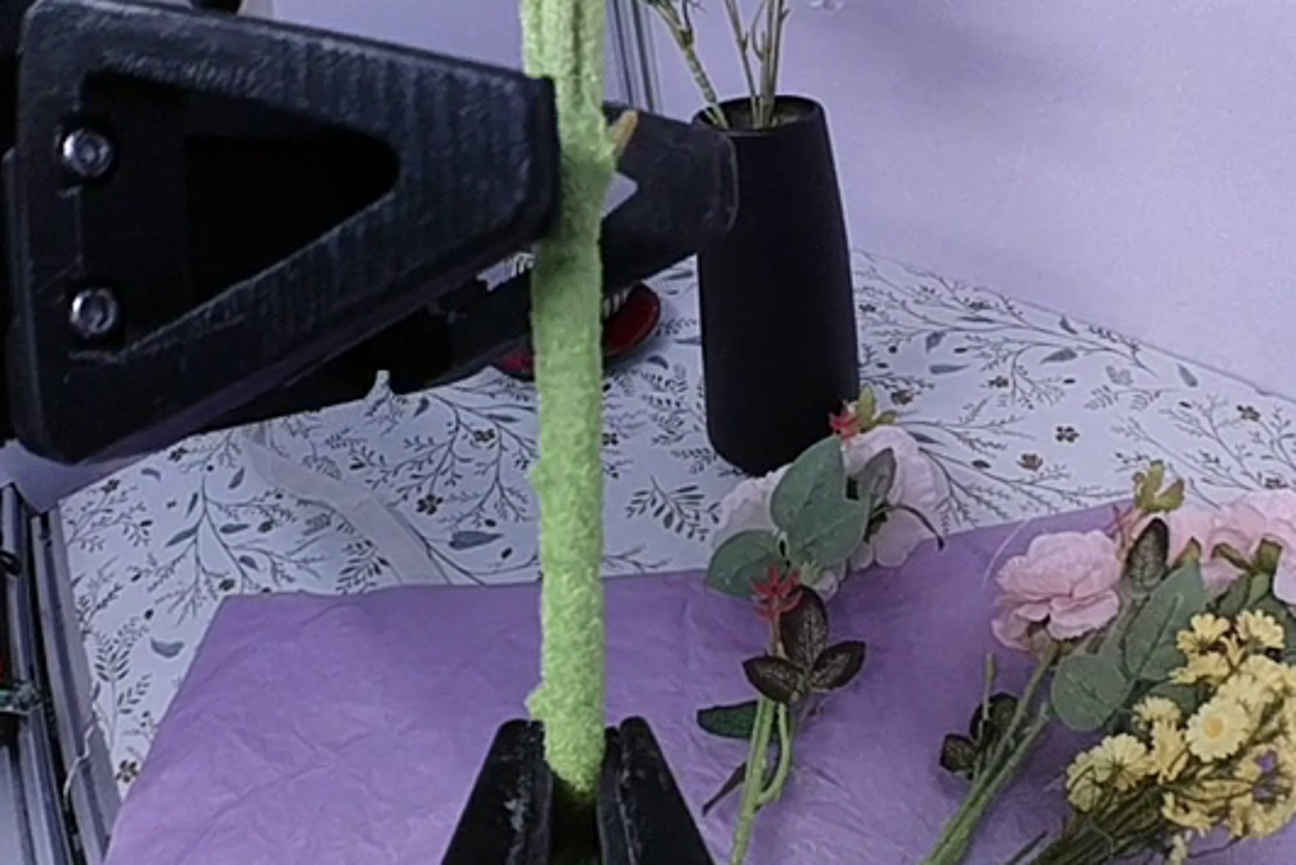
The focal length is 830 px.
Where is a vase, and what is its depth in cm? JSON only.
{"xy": [780, 325], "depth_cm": 43.4}
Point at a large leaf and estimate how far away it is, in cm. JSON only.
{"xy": [1180, 598], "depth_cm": 26.4}
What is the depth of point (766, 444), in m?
0.472
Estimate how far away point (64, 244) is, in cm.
9.3
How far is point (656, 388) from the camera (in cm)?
59.5
